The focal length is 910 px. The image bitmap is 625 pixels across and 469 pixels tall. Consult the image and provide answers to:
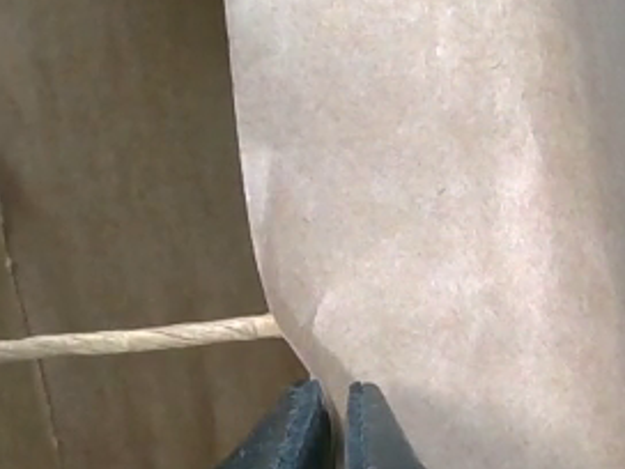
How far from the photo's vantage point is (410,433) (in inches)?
4.55

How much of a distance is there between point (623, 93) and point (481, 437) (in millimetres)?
71

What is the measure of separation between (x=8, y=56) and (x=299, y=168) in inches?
3.90

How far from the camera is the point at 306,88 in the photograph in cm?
15.3

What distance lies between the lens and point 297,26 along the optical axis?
0.15m

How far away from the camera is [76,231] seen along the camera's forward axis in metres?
0.22

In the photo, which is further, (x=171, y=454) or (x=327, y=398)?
(x=171, y=454)

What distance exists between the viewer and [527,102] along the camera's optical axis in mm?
146

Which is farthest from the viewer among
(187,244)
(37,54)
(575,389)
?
(187,244)

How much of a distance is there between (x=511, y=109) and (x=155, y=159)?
0.416 feet

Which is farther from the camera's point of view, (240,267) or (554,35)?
(240,267)

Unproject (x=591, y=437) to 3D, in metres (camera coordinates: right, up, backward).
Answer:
(0.044, -0.032, -0.139)

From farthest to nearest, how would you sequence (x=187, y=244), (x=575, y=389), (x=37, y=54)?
1. (x=187, y=244)
2. (x=37, y=54)
3. (x=575, y=389)

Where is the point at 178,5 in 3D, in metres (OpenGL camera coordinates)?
(-0.038, 0.065, -0.266)

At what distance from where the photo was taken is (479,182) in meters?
0.14

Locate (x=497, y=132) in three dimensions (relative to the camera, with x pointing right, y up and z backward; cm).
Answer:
(3.0, 1.6, -14.6)

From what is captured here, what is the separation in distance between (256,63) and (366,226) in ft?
0.11

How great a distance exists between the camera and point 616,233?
5.87 inches

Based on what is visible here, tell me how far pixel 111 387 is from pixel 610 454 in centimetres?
12.5

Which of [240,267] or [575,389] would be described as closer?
[575,389]

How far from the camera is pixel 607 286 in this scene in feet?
0.47

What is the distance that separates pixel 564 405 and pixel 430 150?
4.6 cm

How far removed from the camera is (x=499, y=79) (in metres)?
0.15
